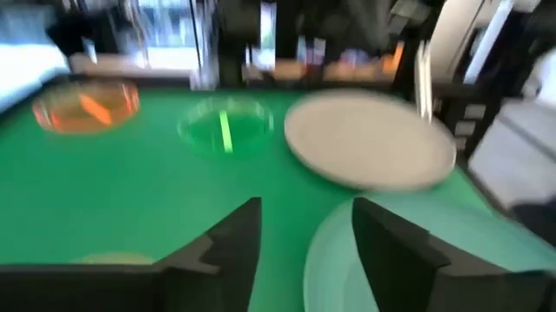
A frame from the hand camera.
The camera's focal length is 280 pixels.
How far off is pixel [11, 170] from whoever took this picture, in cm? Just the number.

37.2

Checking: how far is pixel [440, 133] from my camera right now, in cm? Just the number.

44.5

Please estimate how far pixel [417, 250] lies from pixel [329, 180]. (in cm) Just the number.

32.2

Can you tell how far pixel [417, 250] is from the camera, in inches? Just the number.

2.6

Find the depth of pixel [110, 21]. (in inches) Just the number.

69.1

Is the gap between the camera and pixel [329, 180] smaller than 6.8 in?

no

